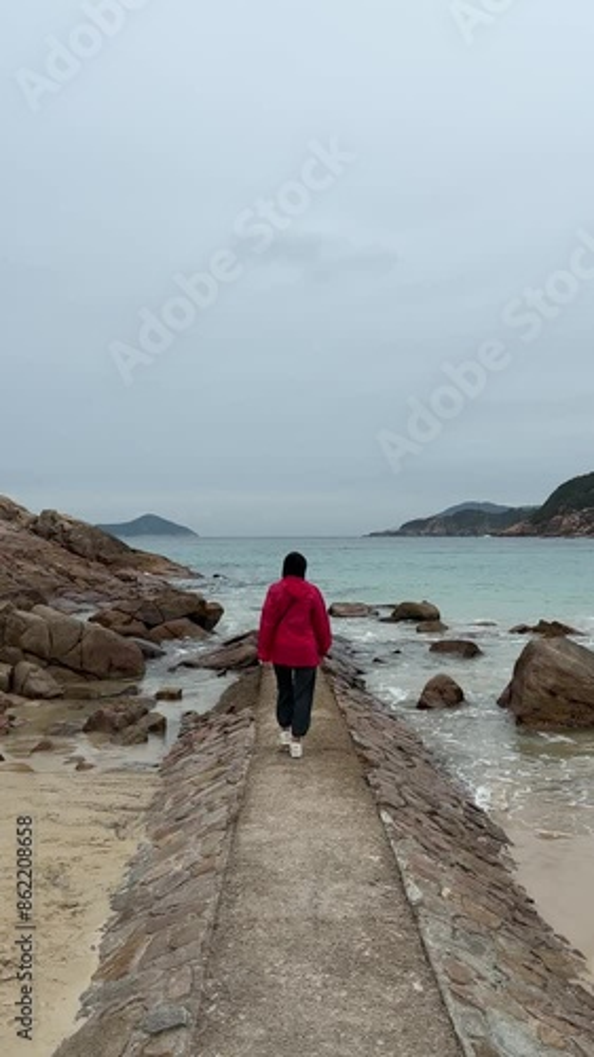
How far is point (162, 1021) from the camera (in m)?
4.367
